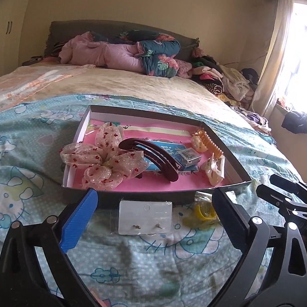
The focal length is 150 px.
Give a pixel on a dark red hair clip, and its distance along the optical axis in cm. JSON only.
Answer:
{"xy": [154, 157], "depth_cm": 21.6}

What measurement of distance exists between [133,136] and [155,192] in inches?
6.63

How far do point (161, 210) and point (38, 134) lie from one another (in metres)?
0.270

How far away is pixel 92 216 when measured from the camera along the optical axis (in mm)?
149

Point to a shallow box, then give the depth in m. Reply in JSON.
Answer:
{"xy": [154, 198], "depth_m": 0.166}

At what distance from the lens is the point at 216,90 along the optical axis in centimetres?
147.1

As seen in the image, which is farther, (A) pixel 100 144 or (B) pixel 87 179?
(A) pixel 100 144

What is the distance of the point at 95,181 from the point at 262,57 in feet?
8.104

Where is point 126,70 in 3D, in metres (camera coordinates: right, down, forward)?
(-0.218, -0.670, 1.039)

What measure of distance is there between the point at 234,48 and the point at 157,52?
1819 millimetres

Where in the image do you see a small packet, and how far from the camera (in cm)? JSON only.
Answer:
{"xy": [187, 156], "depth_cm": 26.1}

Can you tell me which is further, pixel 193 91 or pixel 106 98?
pixel 193 91

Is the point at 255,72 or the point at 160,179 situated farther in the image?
the point at 255,72

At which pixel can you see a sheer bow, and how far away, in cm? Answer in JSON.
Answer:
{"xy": [104, 162], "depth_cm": 18.6}

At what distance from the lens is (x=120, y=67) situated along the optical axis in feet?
3.317

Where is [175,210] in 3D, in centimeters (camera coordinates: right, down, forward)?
(3.0, 7.8, 18.8)

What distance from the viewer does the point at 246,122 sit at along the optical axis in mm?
736

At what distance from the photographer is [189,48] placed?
1.625m

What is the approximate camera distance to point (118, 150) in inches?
7.54

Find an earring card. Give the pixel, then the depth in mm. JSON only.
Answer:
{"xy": [145, 217], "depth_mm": 155}

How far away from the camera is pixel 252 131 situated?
582 millimetres

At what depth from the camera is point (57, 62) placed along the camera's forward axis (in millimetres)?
1058
